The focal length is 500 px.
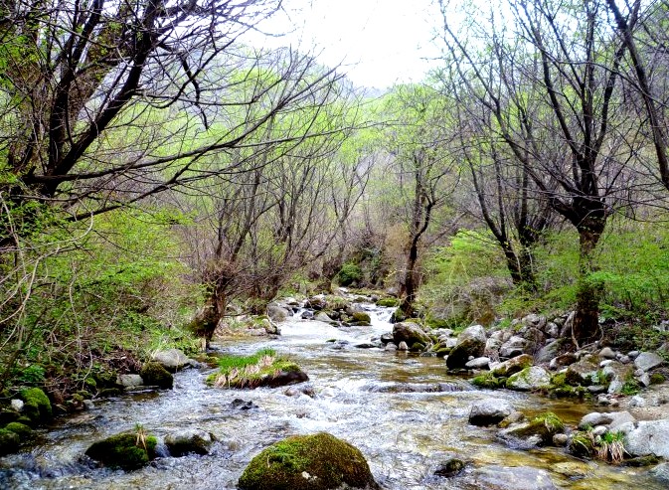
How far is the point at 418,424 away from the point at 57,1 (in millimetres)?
5891

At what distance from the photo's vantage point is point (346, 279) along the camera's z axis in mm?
31125

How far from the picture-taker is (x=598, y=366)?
845 centimetres

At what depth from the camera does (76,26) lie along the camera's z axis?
114 inches

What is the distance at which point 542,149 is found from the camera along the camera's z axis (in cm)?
1084

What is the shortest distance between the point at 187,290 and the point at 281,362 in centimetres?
263

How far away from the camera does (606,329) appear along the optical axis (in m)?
9.95

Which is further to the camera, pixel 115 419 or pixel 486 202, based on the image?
pixel 486 202

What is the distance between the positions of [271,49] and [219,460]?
13.4 feet

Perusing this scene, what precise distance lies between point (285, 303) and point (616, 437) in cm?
1743

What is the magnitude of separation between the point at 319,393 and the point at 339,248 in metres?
17.4

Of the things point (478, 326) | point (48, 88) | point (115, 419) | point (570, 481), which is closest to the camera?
point (48, 88)

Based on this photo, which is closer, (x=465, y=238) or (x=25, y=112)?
(x=25, y=112)

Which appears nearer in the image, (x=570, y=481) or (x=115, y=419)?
(x=570, y=481)

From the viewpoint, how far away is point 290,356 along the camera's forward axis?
37.9 feet

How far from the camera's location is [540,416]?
617 centimetres

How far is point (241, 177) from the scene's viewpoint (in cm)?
1200

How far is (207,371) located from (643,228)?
29.2ft

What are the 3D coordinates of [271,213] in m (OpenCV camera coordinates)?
(-1.94, -0.99, 15.52)

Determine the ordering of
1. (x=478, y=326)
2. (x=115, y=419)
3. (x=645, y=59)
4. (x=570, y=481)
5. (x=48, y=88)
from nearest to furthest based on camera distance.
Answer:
(x=48, y=88)
(x=570, y=481)
(x=115, y=419)
(x=645, y=59)
(x=478, y=326)

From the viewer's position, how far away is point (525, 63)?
33.2 feet

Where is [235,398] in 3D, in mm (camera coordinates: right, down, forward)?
(-1548, 2384, 7793)

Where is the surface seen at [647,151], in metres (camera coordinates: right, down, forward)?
(6.91, -2.06, 11.04)
